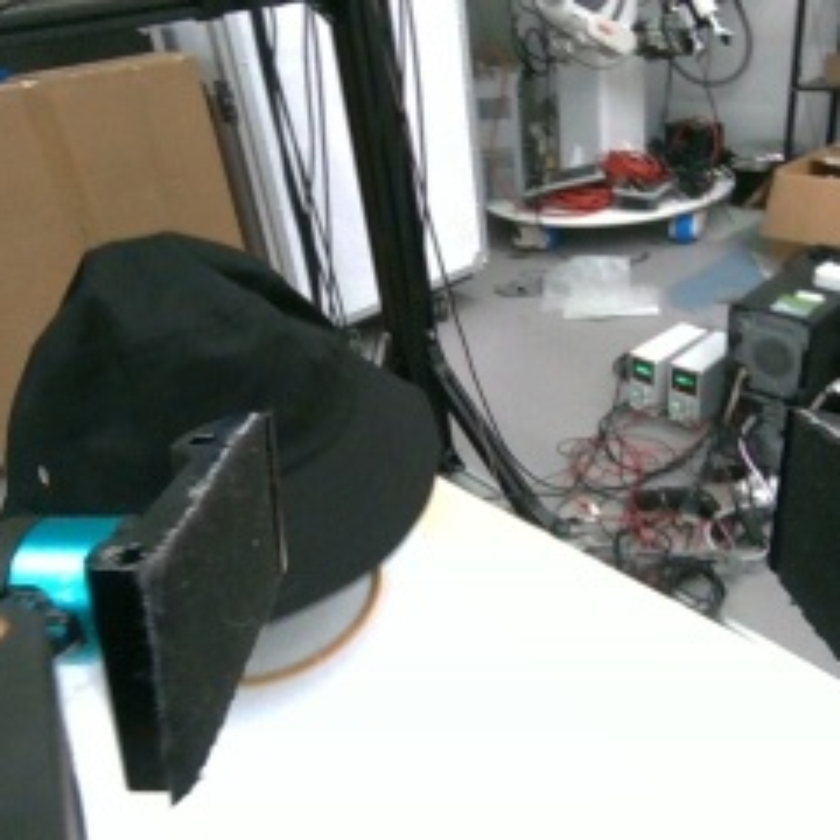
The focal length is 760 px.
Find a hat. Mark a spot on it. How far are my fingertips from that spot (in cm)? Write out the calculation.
Where the fingertips would meet: at (508, 463), depth ≈ 11.2 cm
Hat: at (183, 341), depth ≈ 35.9 cm
Forward = object depth - fingertip depth = 35.9 - 11.2 = 24.7 cm
Right of the fingertips ≈ -13.4 cm
Down from the fingertips ≈ -4.3 cm
Total distance = √(forward² + right² + down²) = √(24.7² + (-13.4)² + (-4.3)²) = 28.4 cm
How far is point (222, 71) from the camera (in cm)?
186.2
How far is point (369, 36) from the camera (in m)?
1.255
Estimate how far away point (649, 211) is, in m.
2.749
